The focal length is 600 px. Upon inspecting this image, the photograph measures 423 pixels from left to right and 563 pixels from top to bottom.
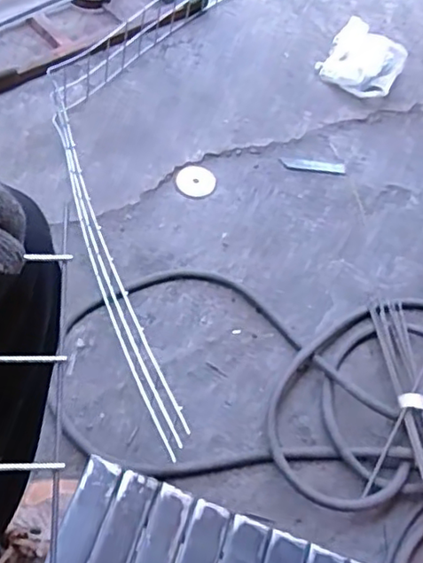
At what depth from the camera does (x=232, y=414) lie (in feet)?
2.802

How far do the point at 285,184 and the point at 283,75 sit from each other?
12.80 inches

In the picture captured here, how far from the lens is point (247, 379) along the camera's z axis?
88.3 centimetres

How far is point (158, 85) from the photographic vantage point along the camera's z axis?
118.9cm

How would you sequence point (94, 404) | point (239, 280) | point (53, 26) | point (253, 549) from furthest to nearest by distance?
point (53, 26) > point (239, 280) > point (94, 404) > point (253, 549)

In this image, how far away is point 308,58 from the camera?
51.47 inches

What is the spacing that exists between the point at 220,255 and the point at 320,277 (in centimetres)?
16.7

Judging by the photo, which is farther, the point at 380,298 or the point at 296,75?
the point at 296,75

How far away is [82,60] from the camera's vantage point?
3.769 feet

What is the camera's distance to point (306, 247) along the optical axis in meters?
1.022

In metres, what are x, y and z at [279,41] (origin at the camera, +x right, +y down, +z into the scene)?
(0.153, -0.538, 1.322)

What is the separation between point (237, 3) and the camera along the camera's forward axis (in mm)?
1360

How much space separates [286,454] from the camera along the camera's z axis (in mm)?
826

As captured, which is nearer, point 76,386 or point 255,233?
point 76,386

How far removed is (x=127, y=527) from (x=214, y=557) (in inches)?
2.25

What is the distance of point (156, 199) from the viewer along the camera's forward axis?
3.405ft

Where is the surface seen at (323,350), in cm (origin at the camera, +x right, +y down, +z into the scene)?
(16.4, 10.1, 90.7)

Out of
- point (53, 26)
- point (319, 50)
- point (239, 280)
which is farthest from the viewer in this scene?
point (319, 50)

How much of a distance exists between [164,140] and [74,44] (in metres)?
0.292

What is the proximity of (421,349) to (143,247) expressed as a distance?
457 mm

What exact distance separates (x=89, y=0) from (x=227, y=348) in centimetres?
85.6

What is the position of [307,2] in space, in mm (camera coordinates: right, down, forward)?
(230, -671, 1417)

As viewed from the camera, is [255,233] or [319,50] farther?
[319,50]
